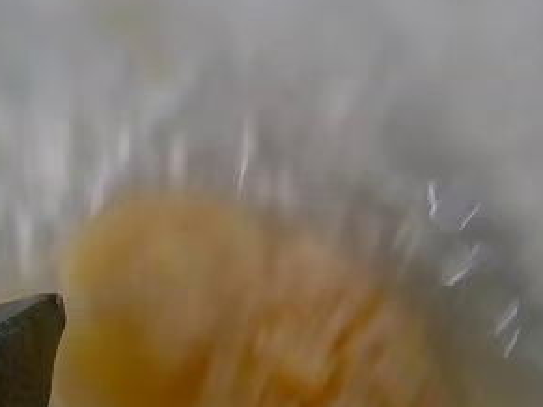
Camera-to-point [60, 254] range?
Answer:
Its depth is about 11.7 cm.
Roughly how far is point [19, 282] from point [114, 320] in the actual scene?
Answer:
It's about 1.9 cm.
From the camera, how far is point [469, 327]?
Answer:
It's about 12.1 cm away.
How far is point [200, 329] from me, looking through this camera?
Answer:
Close to 10.9 cm.
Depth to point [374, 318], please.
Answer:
The camera is 11.5 cm from point [374, 318].
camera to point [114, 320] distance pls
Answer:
Point [114, 320] sits about 11.0 cm away.
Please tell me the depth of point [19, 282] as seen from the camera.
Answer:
It's about 11.6 cm away.
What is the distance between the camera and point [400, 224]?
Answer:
Looks like 12.7 cm.
